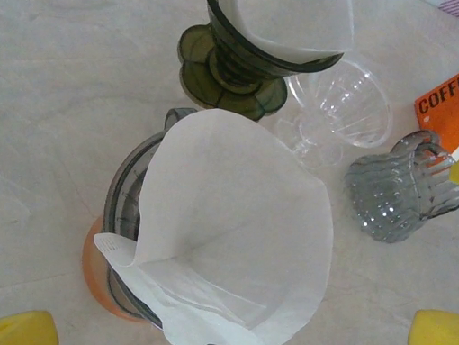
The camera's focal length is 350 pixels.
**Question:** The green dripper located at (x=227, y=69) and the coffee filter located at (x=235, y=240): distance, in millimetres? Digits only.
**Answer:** 129

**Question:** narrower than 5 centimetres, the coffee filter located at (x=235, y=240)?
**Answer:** No.

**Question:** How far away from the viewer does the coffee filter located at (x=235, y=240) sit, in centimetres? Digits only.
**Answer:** 20.4

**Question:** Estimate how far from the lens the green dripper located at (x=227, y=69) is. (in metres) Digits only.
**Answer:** 0.256

